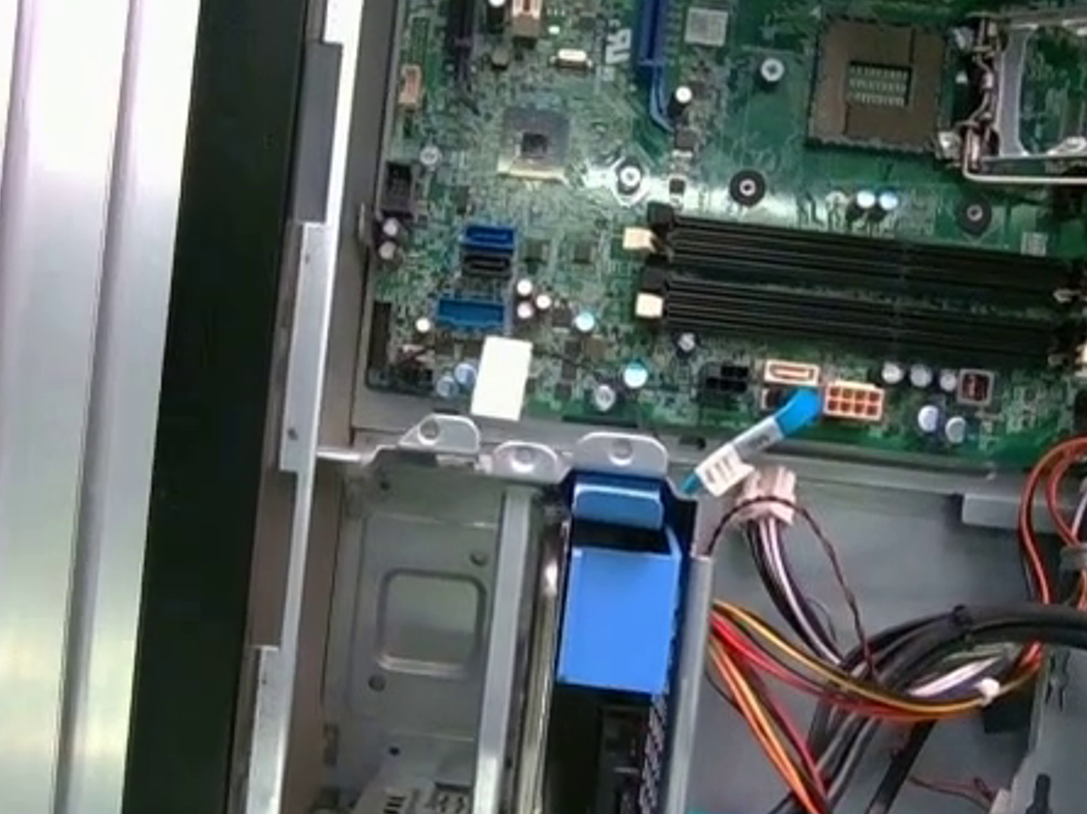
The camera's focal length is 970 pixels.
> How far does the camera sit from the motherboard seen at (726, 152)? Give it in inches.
12 in
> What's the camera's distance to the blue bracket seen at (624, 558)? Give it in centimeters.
18 cm
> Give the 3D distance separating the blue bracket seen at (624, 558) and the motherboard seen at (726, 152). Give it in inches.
7 in
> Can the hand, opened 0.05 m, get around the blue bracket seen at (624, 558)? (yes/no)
yes
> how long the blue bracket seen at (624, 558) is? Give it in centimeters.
4 cm
